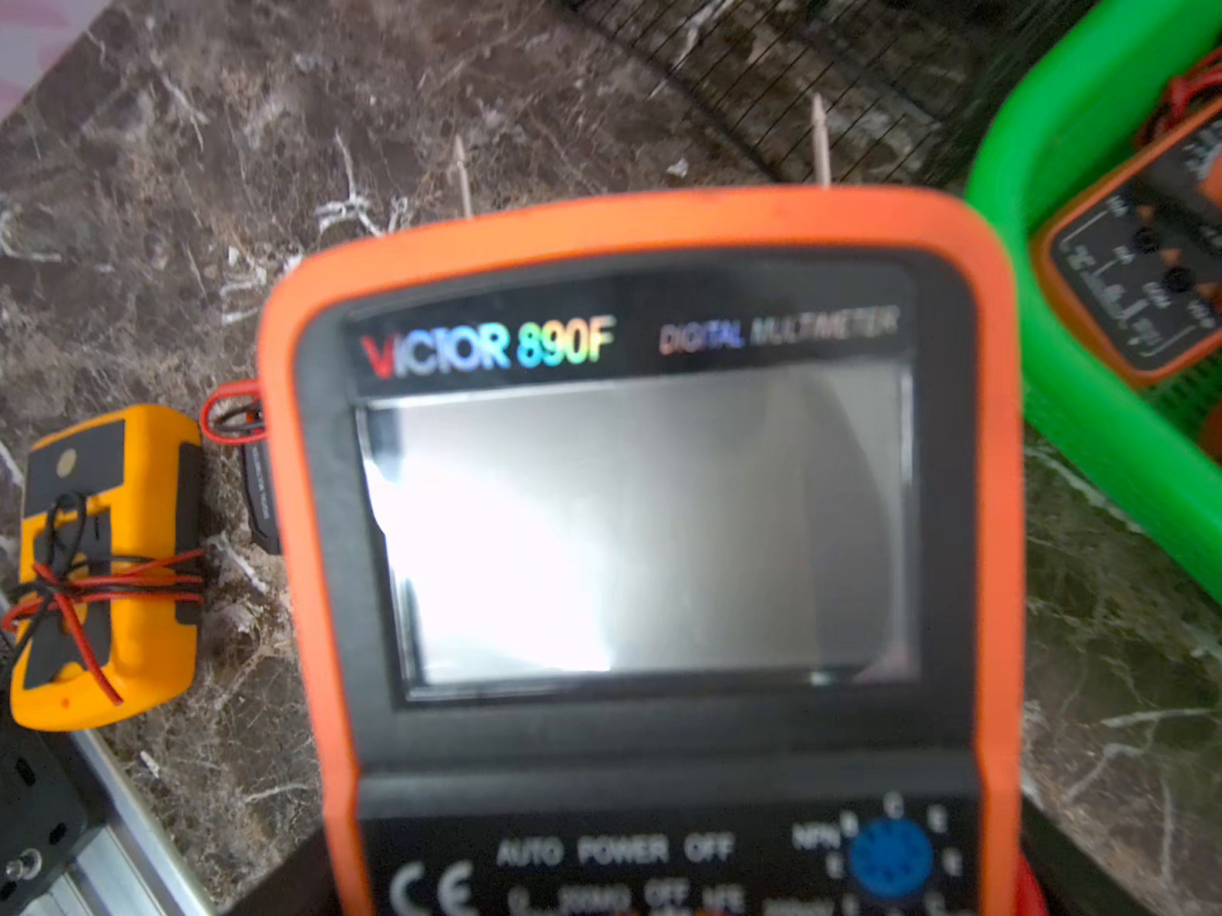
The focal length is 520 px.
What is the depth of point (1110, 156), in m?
0.225
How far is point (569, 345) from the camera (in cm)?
5.4
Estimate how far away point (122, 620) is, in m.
0.233
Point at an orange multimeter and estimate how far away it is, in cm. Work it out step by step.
Pixel: (642, 511)
Opposite edges: (285, 555), (1023, 555)
Apparent size = 1023 - 285 = 738 px
Physical size: about 8.1 cm
Distance = focal length * physical size / apparent size = 520 * 8.1 / 738 = 5.7 cm
